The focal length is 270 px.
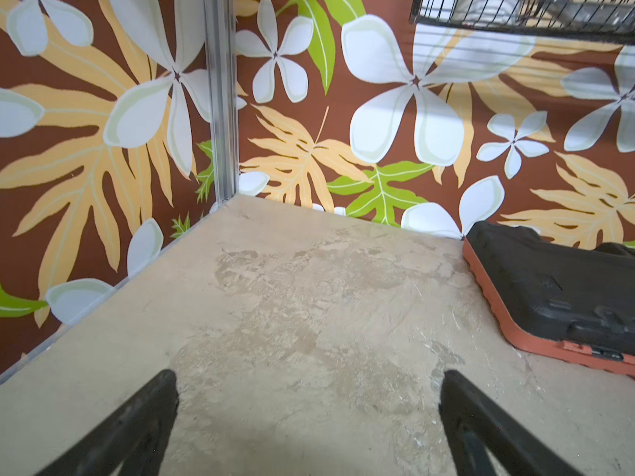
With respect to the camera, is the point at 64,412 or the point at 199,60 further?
the point at 199,60

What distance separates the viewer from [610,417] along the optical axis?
0.240 m

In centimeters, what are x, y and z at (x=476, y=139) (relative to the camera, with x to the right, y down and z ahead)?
(25.5, -14.8, 43.6)

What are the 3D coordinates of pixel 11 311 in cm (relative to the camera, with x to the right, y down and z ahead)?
(-28.6, 6.5, 23.9)

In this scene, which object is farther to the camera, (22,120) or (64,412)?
(22,120)

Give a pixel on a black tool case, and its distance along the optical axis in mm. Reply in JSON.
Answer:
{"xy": [589, 296], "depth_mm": 279}

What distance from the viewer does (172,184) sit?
0.416 meters

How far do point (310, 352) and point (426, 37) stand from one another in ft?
1.416

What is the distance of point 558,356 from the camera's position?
0.900 ft

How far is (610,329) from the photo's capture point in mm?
250

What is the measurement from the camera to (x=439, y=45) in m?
0.391

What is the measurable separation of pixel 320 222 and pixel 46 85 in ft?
1.188

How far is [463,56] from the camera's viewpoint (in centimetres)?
39.2

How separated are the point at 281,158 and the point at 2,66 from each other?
0.369 metres

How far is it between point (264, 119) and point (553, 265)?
0.478 m

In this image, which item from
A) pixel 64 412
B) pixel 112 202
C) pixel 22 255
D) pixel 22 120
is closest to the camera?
pixel 64 412

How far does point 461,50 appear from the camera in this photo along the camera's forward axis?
38.9 centimetres

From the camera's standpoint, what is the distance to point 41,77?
0.223 m
